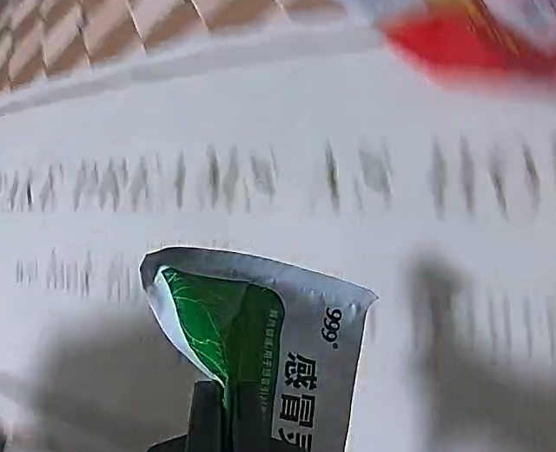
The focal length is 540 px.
(1) I'd like the distance from the camera to point (6, 275).
A) 6.7 in
B) 13.3 in
C) 3.4 in
Solution: B)
(2) Can you see whether point (134, 220) or point (15, 208) is farther from the camera?
A) point (134, 220)
B) point (15, 208)
Solution: B)
(3) Find the distance between point (6, 275) and point (134, 220).
A) 4.7 in
B) 13.8 in
C) 8.0 in
D) 23.6 in
Solution: A)
(4) Compute the depth of point (255, 10) in camera coordinates.
A) 13.1 in
B) 18.9 in
Solution: A)
(5) Depth estimate for point (162, 178), please.
A) 11.9 in
B) 6.9 in
Solution: A)
(6) So which is further, point (114, 294) or point (526, 16)?
A) point (526, 16)
B) point (114, 294)
Solution: B)
(7) Please determine how far apart point (162, 178) and point (114, 294) are.
A) 2.8 in
B) 4.0 in
C) 2.0 in
Solution: A)
